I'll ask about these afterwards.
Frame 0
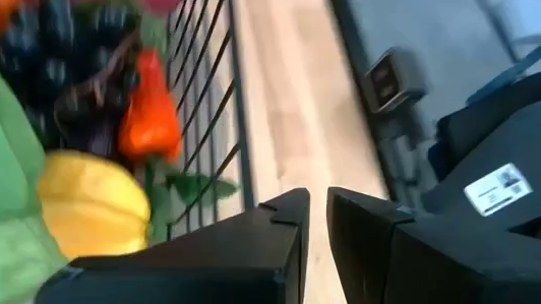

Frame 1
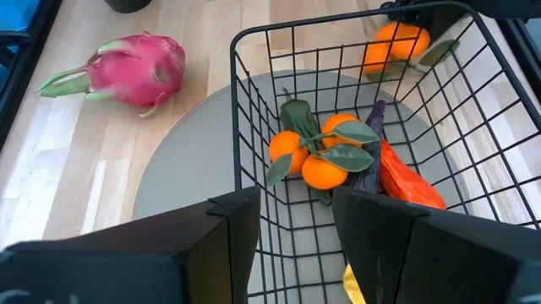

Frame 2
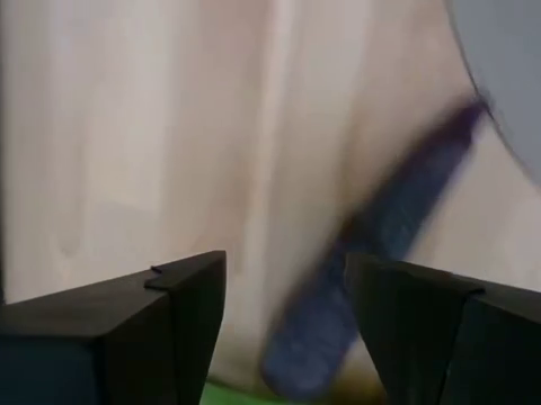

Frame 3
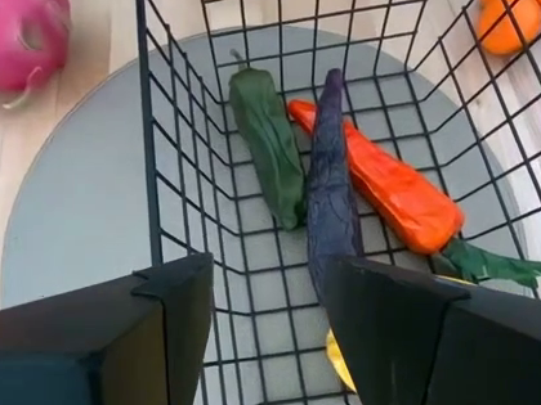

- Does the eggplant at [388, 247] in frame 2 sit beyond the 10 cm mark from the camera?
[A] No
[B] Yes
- [B] Yes
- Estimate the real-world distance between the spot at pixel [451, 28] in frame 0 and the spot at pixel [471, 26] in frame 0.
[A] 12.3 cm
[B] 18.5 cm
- [B] 18.5 cm
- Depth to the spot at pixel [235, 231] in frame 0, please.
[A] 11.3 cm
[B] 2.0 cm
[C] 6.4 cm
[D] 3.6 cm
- [C] 6.4 cm
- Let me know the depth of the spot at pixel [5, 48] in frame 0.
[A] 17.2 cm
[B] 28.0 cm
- [A] 17.2 cm
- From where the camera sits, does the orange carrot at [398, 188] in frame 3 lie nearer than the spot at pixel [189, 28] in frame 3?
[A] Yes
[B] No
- [A] Yes
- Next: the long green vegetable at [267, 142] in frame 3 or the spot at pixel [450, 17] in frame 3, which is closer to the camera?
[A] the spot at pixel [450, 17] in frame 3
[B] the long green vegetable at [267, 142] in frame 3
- [B] the long green vegetable at [267, 142] in frame 3
